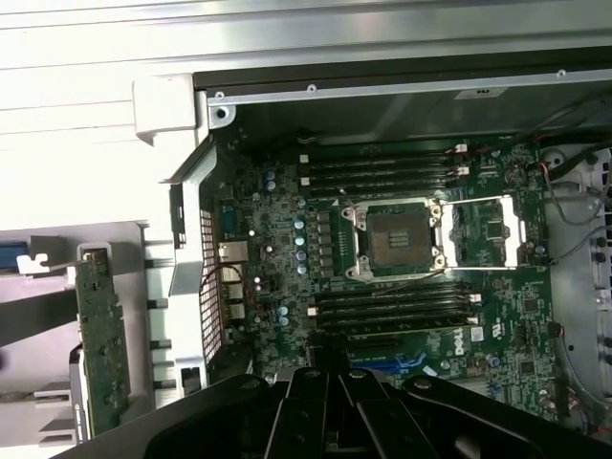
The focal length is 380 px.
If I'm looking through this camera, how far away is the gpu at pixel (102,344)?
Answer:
Measured from the camera, the gpu at pixel (102,344) is 307 mm away.
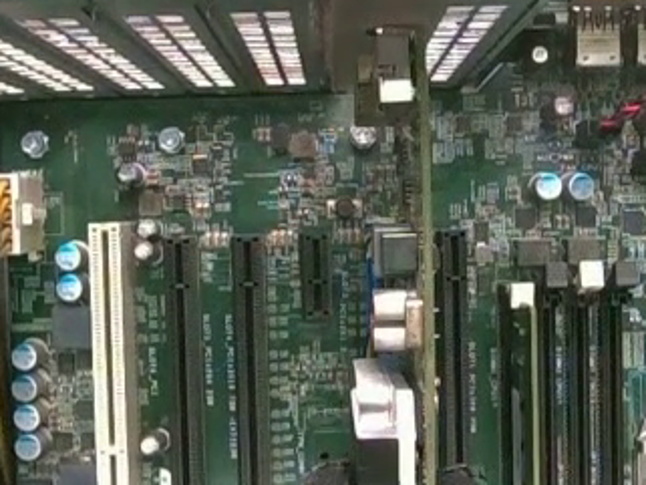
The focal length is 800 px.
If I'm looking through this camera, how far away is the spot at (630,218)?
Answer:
Measured from the camera, the spot at (630,218) is 243 mm away.
